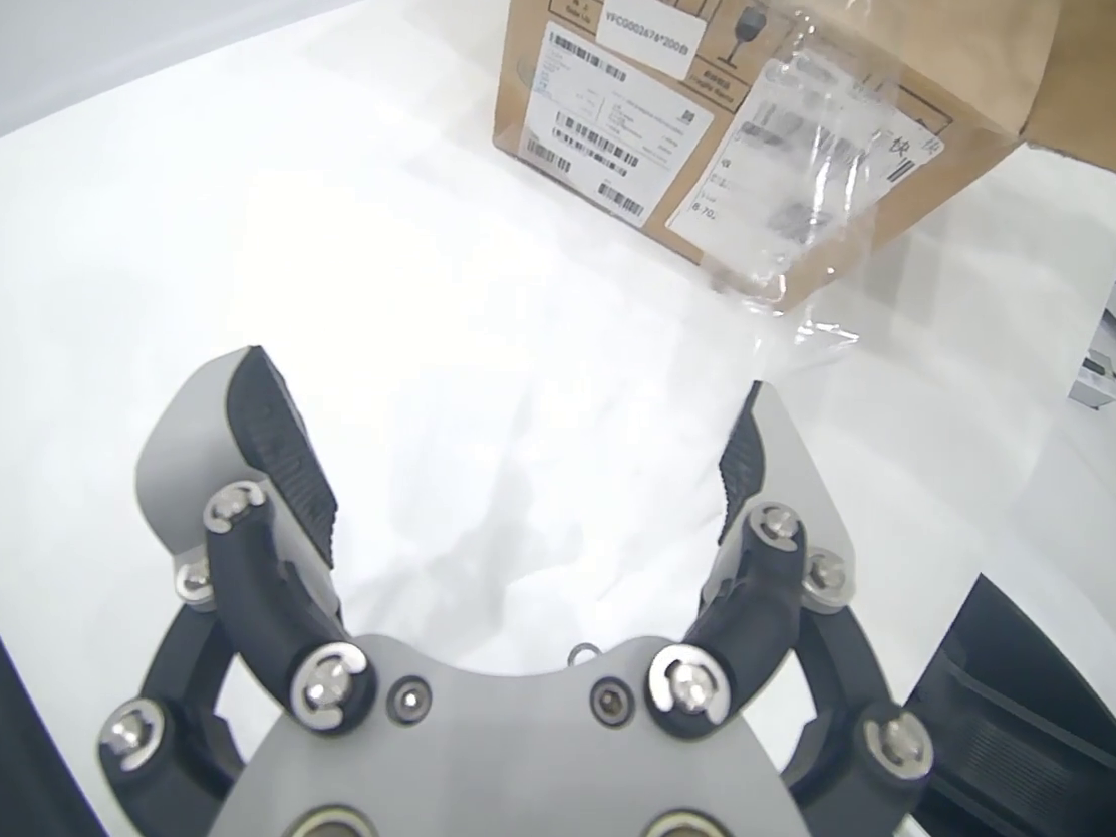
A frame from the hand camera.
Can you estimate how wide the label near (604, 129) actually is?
9.9 cm.
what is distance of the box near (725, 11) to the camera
20.0 cm.
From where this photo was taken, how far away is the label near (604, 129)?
28.0 cm.
